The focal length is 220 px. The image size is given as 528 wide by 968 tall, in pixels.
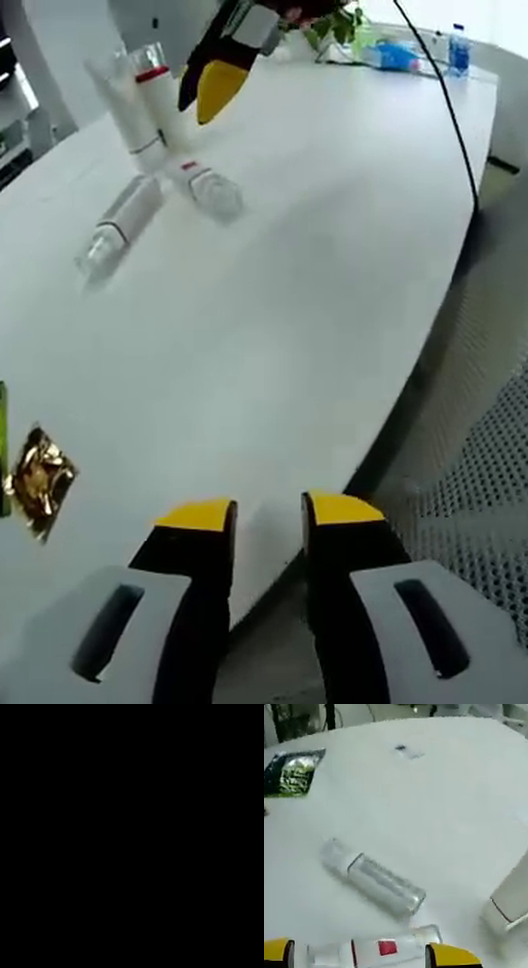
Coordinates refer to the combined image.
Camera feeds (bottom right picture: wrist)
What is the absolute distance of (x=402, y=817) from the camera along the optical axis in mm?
317

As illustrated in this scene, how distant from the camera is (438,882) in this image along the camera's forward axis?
0.254 m

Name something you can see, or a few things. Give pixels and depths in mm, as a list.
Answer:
- red label (388, 948): 168 mm

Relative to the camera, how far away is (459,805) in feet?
1.168

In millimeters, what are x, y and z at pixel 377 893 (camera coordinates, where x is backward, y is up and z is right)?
(-212, -58, -18)

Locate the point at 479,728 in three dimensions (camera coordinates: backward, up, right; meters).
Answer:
(-0.673, 0.377, 0.312)

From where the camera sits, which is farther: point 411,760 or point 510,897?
point 411,760

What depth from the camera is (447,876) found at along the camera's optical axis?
10.27 inches

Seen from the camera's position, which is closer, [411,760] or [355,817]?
[355,817]

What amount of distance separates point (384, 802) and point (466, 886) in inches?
6.74

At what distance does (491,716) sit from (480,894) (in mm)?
1734

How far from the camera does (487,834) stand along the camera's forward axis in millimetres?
322

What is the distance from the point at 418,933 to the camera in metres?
0.185

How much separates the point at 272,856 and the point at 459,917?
0.239 m

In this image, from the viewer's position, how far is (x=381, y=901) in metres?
0.227

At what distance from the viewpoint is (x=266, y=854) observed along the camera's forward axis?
243mm

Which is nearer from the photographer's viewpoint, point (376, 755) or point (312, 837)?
point (312, 837)

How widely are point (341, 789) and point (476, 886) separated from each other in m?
0.250
